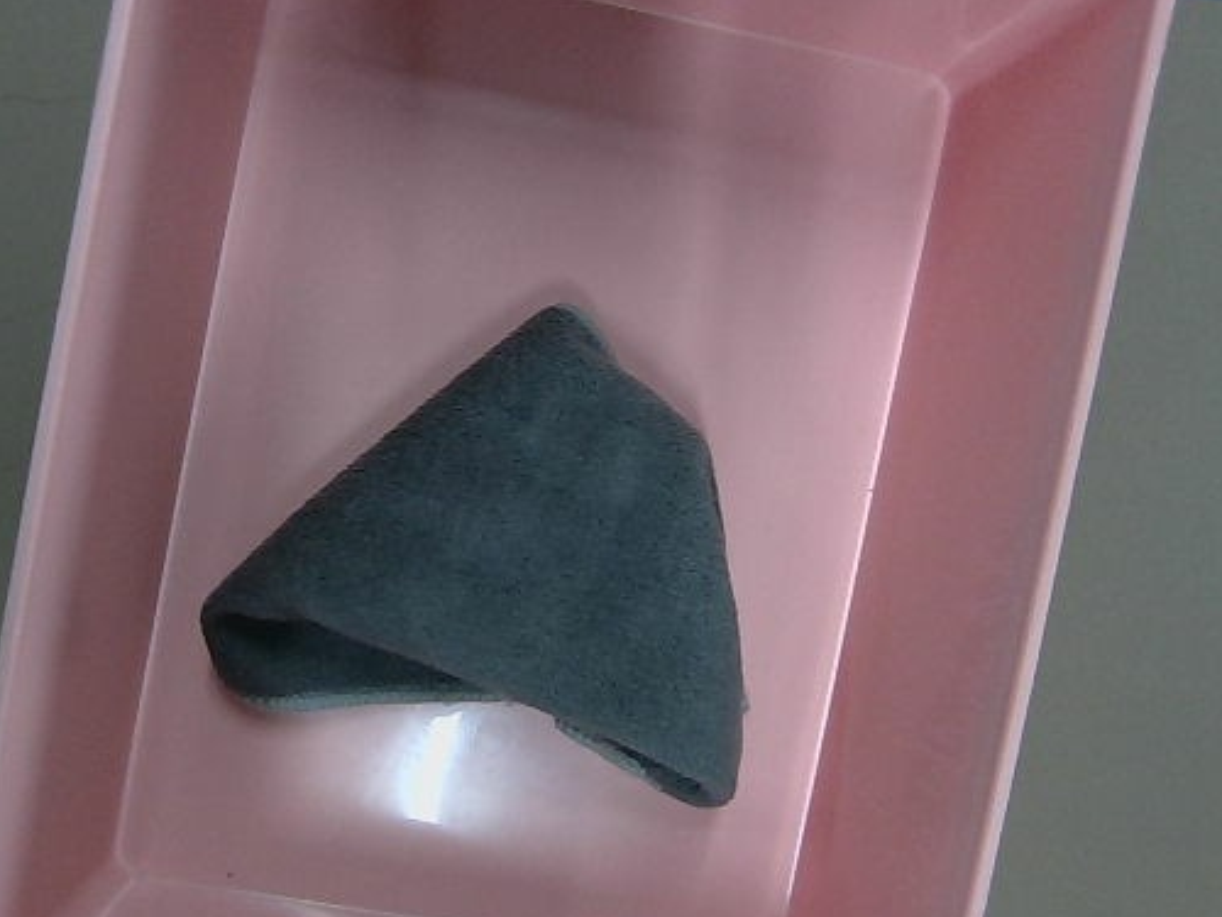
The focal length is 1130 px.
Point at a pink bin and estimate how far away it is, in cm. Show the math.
Position in the image: (52, 526)
Edge pixels: (44, 404), (1051, 580)
Apparent size = sqrt((1051 - 44)**2 + (580 - 404)**2) = 1022 px
Physical size ~ 24.6 cm
Depth = focal length * physical size / apparent size = 1130 * 24.6 / 1022 = 27.2 cm
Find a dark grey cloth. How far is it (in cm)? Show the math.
Position in the image: (516, 546)
Edge pixels: (468, 701), (559, 305)
Apparent size = sqrt((559 - 468)**2 + (701 - 305)**2) = 406 px
Physical size ~ 13.0 cm
Depth = focal length * physical size / apparent size = 1130 * 13.0 / 406 = 36.2 cm
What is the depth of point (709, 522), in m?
0.348
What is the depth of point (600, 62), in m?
0.366
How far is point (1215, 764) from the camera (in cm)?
39.7
